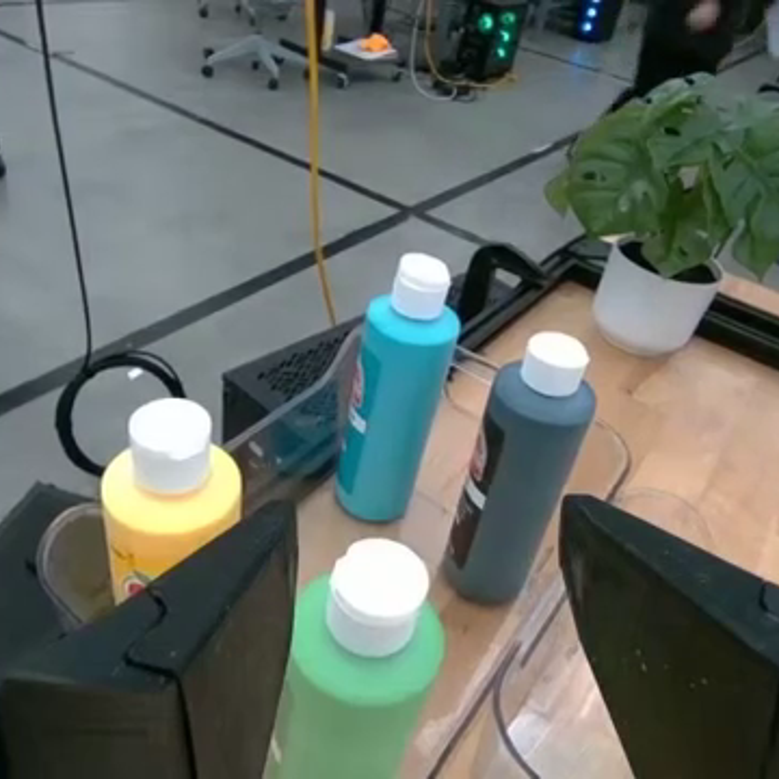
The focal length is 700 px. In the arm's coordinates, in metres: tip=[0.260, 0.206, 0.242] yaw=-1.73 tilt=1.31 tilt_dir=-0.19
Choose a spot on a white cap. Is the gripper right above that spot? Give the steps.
White cap: at (379, 583)
Going straight down, the gripper lands: below the picture
Gap right in the picture: about 0.007 m
Gap up in the picture: about 0.054 m
Picture right, in the arm's axes = (cos(yaw), sin(yaw)) = (cos(-1.73), sin(-1.73)) = (-0.159, -0.987)
Picture up, in the arm's axes = (-sin(yaw), cos(yaw)) = (0.987, -0.159)
Move = gap right * picture right + gap up * picture up = 0.007 * (-0.159, -0.987) + 0.054 * (0.987, -0.159) = (0.052, -0.015) m
Target = tip + move = (0.260, 0.206) + (0.052, -0.015) = (0.312, 0.191) m
Length of the move = sqrt(0.052^2 + (-0.015)^2) = 0.054 m
Lined up (within 0.02 m)? 0.054 >= 0.02, so no
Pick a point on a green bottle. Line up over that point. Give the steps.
Green bottle: at (368, 630)
Going straight down, the gripper lands: below the picture
Gap right in the picture: about 0.005 m
Gap up in the picture: about 0.045 m
Picture right, in the arm's axes = (cos(yaw), sin(yaw)) = (cos(-1.73), sin(-1.73)) = (-0.159, -0.987)
Picture up, in the arm's axes = (-sin(yaw), cos(yaw)) = (0.987, -0.159)
Move = gap right * picture right + gap up * picture up = 0.005 * (-0.159, -0.987) + 0.045 * (0.987, -0.159) = (0.044, -0.012) m
Target = tip + move = (0.260, 0.206) + (0.044, -0.012) = (0.304, 0.194) m
Length of the move = sqrt(0.044^2 + (-0.012)^2) = 0.046 m
Lined up to begin with (within 0.02 m)? 0.046 >= 0.02, so no
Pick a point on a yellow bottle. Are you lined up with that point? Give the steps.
Yellow bottle: at (172, 479)
Going straight down, the gripper lands: below the picture
Gap right in the picture: about -0.062 m
Gap up in the picture: about 0.100 m
Picture right, in the arm's axes = (cos(yaw), sin(yaw)) = (cos(-1.73), sin(-1.73)) = (-0.159, -0.987)
Picture up, in the arm's axes = (-sin(yaw), cos(yaw)) = (0.987, -0.159)
Move = gap right * picture right + gap up * picture up = -0.062 * (-0.159, -0.987) + 0.100 * (0.987, -0.159) = (0.109, 0.045) m
Target = tip + move = (0.260, 0.206) + (0.109, 0.045) = (0.369, 0.251) m
Length of the move = sqrt(0.109^2 + 0.045^2) = 0.118 m
Lined up (within 0.02 m)? 0.118 >= 0.02, so no
